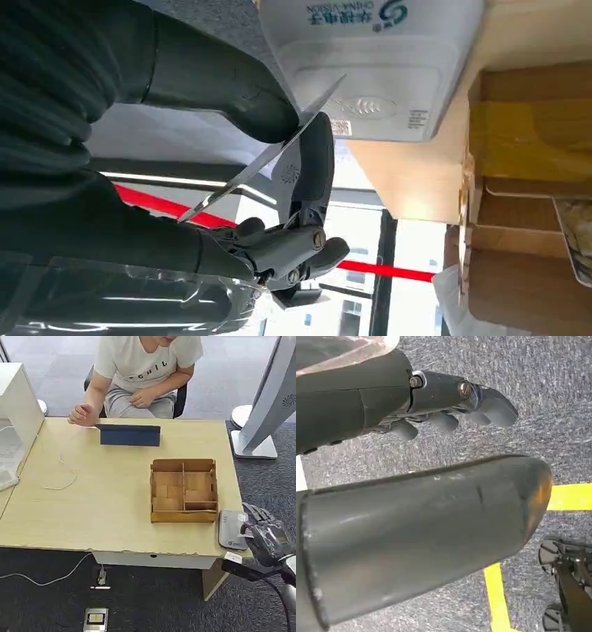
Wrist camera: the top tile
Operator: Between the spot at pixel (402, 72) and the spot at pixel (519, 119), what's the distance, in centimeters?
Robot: 7.2
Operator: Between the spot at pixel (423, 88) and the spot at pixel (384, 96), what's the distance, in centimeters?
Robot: 2.1
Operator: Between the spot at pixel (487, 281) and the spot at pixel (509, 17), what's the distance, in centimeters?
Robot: 21.8
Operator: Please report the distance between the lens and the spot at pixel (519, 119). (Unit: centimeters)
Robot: 15.7
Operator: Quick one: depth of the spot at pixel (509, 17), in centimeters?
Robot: 14.0
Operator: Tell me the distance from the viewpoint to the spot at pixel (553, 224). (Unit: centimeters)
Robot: 15.9
